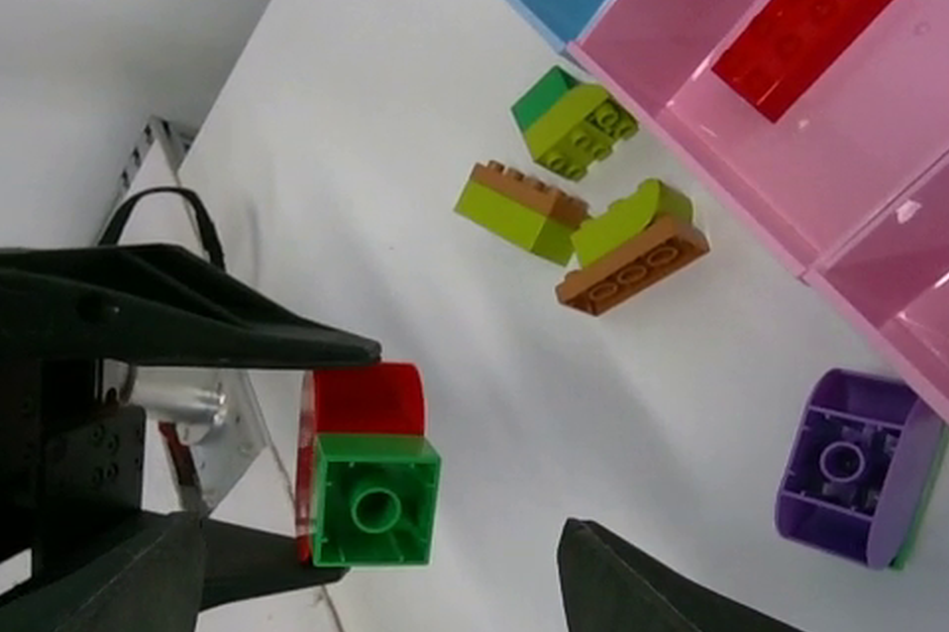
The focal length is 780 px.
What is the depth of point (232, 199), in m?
0.67
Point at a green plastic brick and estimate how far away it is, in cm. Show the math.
Location: (373, 508)
Endpoints: (375, 434), (375, 565)
Size in the image = 565 - 434 = 131 px
True size ≈ 3.6 cm
Depth = focal length · true size / size in the image = 780 · 3.6 / 131 = 21.4 cm
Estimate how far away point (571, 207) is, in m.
0.39
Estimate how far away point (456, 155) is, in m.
0.47
